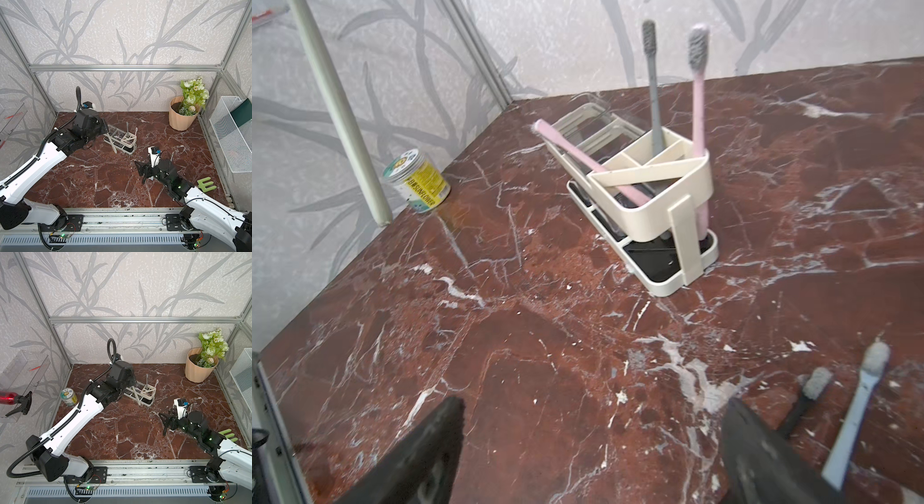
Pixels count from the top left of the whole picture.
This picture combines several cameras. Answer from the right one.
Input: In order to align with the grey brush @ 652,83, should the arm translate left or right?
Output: right
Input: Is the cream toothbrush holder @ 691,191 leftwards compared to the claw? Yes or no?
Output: no
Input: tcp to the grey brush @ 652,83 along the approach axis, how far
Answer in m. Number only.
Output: 0.213
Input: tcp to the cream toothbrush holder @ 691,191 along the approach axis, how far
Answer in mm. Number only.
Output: 157
